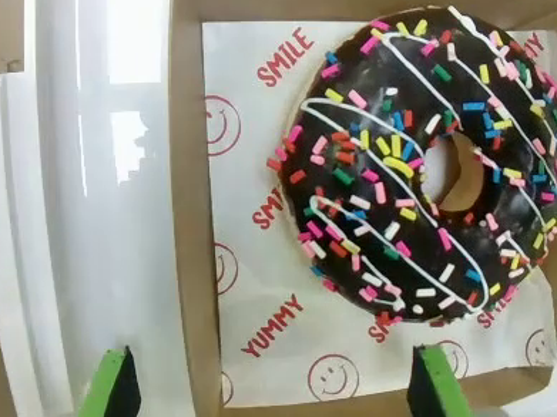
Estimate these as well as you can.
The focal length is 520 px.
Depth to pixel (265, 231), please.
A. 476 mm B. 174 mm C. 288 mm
B. 174 mm
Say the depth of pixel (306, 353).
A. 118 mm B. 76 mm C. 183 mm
C. 183 mm
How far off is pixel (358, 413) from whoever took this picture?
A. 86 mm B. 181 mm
B. 181 mm
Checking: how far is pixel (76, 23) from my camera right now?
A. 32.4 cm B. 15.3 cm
B. 15.3 cm
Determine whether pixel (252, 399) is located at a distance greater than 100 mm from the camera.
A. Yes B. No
A. Yes
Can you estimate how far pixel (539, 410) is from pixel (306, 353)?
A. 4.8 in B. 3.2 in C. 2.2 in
A. 4.8 in
